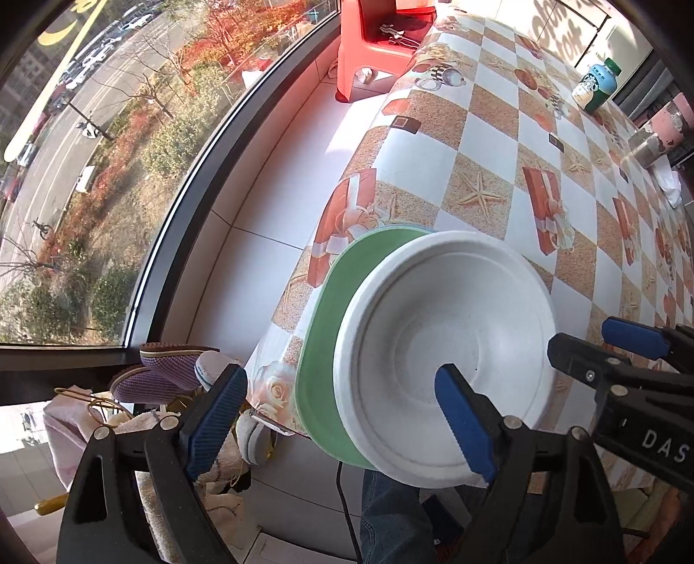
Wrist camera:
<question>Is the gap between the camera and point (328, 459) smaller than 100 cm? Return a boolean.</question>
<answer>True</answer>
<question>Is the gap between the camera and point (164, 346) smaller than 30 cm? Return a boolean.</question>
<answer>False</answer>
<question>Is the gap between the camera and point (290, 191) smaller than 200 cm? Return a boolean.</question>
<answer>True</answer>
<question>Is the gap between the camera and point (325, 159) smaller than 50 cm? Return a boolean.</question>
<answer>False</answer>
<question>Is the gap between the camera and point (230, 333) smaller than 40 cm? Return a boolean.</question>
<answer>False</answer>
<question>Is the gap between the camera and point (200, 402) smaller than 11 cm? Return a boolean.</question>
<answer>True</answer>
